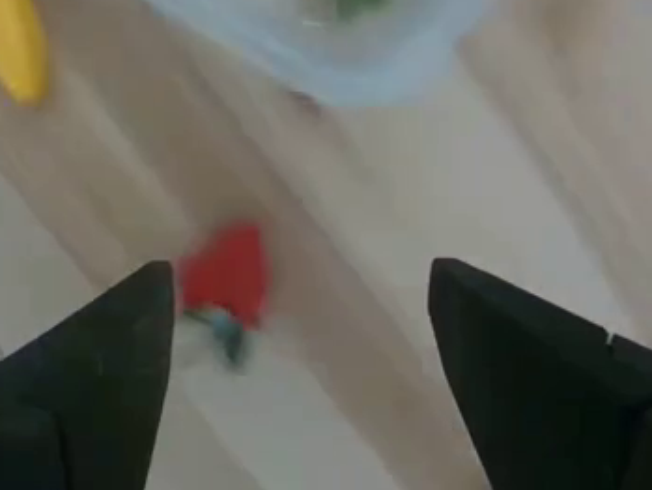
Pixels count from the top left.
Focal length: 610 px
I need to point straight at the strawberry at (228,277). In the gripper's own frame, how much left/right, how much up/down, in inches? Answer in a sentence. The sideways and vertical offset from the gripper's axis to the strawberry at (228,277) is 0.6 inches to the left and 2.1 inches down.
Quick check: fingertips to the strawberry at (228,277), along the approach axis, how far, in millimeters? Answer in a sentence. The gripper's remaining advance to be level with the strawberry at (228,277) is 94 millimeters.
